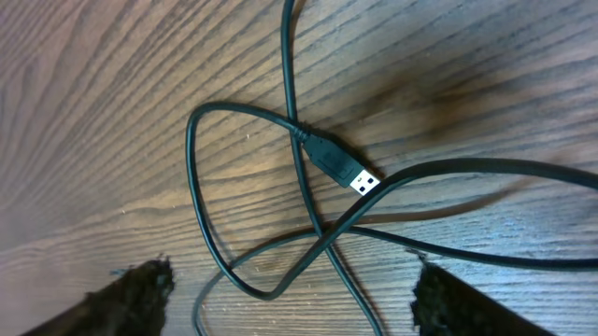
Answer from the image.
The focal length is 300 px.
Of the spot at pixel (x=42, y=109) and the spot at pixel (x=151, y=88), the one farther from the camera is the spot at pixel (x=42, y=109).
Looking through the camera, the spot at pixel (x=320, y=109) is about 5.6 inches away.
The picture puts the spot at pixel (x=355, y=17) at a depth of 4.9 inches.
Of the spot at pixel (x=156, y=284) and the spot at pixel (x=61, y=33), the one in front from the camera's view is the spot at pixel (x=156, y=284).
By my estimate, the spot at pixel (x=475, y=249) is 5.4 inches from the camera.
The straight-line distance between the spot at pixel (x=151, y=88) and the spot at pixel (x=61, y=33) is 3.1 inches.
